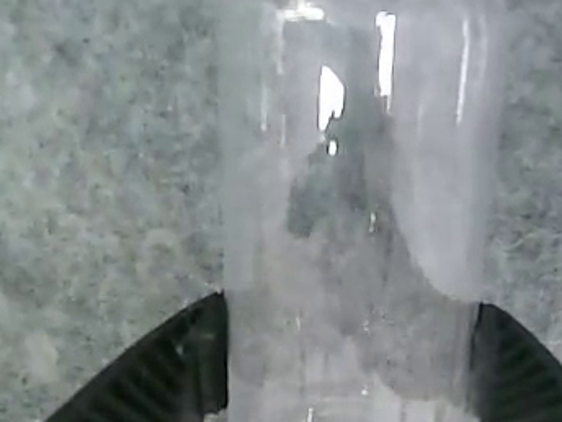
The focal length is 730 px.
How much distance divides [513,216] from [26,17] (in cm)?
9.6

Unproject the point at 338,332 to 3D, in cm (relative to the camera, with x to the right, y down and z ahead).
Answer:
(1.0, 2.1, 12.5)

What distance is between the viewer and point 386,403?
129mm

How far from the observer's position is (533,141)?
138 millimetres

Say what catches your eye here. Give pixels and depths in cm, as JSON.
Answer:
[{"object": "capless bottle", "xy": [358, 108], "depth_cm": 11.3}]

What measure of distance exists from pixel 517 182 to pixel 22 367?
10.5cm

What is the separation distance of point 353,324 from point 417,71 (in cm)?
4.3

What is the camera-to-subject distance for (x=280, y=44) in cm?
11.3

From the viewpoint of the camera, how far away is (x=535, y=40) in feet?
0.43

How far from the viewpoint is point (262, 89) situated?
0.12m

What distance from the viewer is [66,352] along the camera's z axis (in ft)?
0.49

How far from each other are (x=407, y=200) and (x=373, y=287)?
0.051 ft

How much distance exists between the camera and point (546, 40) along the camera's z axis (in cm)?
13.1

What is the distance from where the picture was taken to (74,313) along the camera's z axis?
0.15 m

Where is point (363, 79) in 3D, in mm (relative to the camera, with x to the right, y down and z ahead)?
(13, -20, 112)
